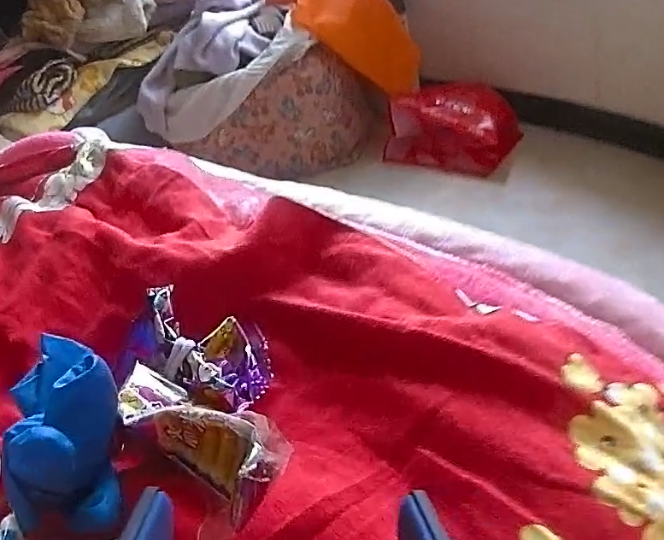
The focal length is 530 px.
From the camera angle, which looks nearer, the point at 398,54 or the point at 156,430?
the point at 156,430

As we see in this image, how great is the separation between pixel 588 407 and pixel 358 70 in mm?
1293

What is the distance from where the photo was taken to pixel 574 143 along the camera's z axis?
1.28 m

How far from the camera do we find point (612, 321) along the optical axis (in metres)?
0.19

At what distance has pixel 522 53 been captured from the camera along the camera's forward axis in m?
1.28

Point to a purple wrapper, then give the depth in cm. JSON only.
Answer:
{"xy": [196, 358], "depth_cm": 17.9}

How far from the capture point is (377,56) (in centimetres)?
130.5

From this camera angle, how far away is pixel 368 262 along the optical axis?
211 mm

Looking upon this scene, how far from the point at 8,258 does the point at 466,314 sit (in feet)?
0.99

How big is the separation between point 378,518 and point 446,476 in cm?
2.3

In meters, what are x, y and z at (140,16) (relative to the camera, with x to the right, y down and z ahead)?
(-0.551, -0.802, 1.399)

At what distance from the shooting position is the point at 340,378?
0.18m

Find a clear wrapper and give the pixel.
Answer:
(215, 447)

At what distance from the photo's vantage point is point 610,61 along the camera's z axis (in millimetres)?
1115

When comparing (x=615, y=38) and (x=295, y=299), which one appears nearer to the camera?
(x=295, y=299)

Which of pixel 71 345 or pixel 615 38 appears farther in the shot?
pixel 615 38

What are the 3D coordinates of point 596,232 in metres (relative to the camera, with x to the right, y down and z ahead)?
(0.554, -0.099, 1.004)

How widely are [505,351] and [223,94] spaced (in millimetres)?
1218

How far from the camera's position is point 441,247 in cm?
24.7
